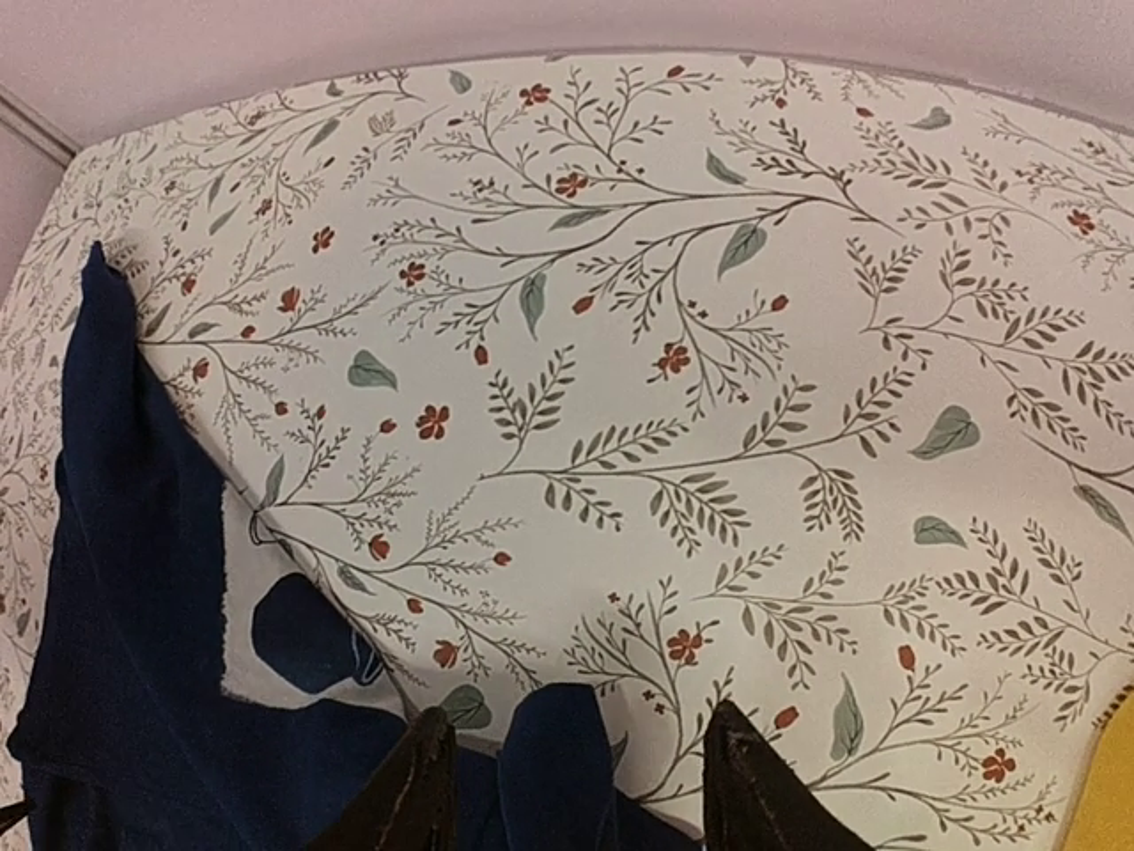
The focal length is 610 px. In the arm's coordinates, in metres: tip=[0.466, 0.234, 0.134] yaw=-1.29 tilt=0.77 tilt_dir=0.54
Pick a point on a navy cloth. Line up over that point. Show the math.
Navy cloth: at (139, 757)
Going straight down, the gripper lands at: (661, 659)
Gap right in the picture ≈ -0.299 m
Gap up in the picture ≈ -0.085 m
Picture right, in the arm's axes = (cos(yaw), sin(yaw)) = (cos(-1.29), sin(-1.29)) = (0.277, -0.961)
Picture up, in the arm's axes = (-sin(yaw), cos(yaw)) = (0.961, 0.277)
Move = gap right × picture right + gap up × picture up = -0.299 × (0.277, -0.961) + (-0.085) × (0.961, 0.277) = (-0.165, 0.264) m
Goal = tip + move = (0.466, 0.234) + (-0.165, 0.264) = (0.301, 0.498) m
Distance to move = √((-0.165)² + 0.264²) = 0.311 m
Already lined up (within 0.02 m)? 0.311 ≥ 0.02, so no
